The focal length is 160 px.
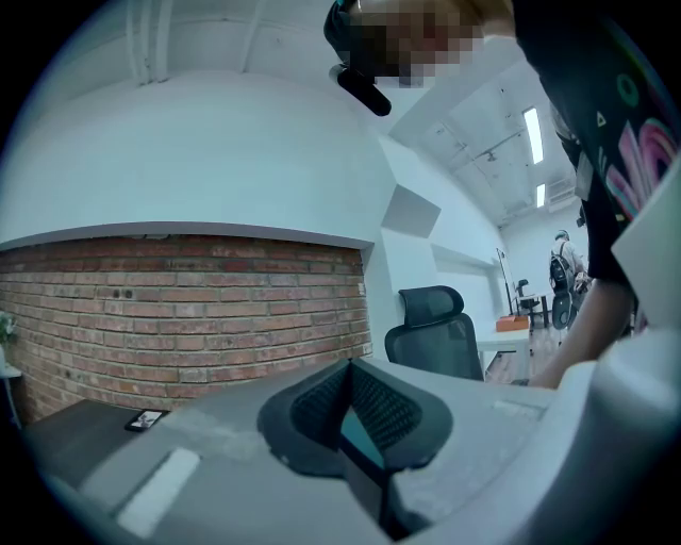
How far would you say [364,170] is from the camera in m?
0.785

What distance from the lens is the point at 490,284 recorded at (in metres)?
1.990

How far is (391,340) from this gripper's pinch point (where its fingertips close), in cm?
47.7

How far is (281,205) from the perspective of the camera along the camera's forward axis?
1.829ft

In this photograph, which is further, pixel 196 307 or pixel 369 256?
pixel 369 256

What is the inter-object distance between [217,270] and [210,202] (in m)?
0.244

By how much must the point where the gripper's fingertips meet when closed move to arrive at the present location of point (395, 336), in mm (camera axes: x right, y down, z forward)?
(178, 167, 422)

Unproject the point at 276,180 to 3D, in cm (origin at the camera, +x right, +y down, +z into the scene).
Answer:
(-27.0, -38.2, 56.9)

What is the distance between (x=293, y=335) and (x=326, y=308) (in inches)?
7.12

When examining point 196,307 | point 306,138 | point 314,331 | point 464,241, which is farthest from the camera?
point 464,241

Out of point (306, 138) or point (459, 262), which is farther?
point (459, 262)

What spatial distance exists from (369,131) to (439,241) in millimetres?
951

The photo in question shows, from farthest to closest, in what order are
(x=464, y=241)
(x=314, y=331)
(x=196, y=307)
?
1. (x=464, y=241)
2. (x=314, y=331)
3. (x=196, y=307)

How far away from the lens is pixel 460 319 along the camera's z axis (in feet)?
2.034

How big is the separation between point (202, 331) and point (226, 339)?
0.088m

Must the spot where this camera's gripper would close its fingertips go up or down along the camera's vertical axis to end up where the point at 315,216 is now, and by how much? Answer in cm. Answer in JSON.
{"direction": "up", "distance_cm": 28.8}

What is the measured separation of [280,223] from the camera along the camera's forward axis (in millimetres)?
540

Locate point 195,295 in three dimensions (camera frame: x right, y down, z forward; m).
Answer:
(-0.520, 0.074, 0.447)

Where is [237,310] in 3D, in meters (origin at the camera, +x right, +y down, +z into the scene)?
(-0.378, 0.129, 0.513)

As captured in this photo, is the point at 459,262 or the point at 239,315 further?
the point at 459,262

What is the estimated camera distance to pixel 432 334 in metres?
0.570

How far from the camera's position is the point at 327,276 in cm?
72.7

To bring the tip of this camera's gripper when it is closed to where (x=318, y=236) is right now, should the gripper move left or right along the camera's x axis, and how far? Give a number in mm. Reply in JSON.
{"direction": "left", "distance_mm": 106}

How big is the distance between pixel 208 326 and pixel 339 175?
888mm

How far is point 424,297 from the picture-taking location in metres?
0.601

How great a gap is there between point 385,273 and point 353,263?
19.5 centimetres

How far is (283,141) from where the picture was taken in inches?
25.11
